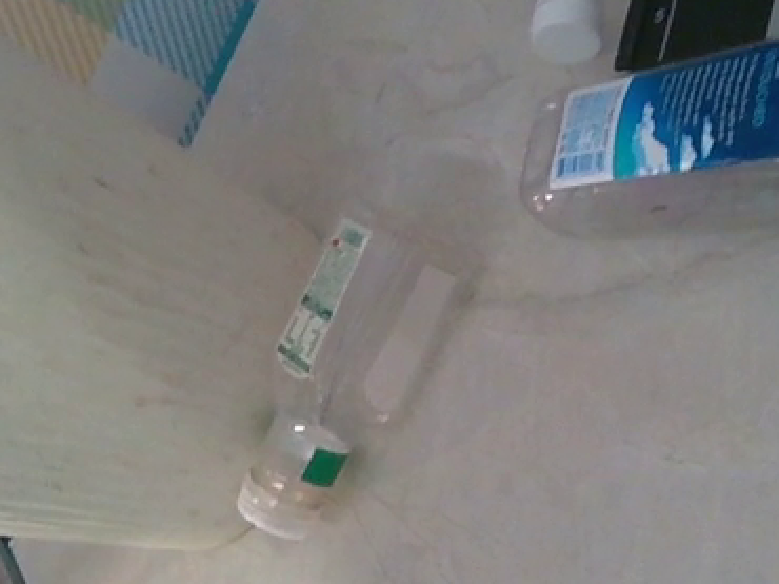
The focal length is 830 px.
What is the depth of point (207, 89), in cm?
72.4
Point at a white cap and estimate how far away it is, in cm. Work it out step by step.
Pixel: (563, 32)
Edges: (531, 25), (598, 25)
Size in pixels = 598 − 531 = 67 px
True size ≈ 2.9 cm
Distance from the camera = focal length × true size / size in pixels = 830 × 2.9 / 67 = 35.9 cm
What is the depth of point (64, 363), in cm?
35.0
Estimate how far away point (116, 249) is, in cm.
35.6
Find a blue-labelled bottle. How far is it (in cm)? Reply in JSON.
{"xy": [773, 127], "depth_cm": 25.2}
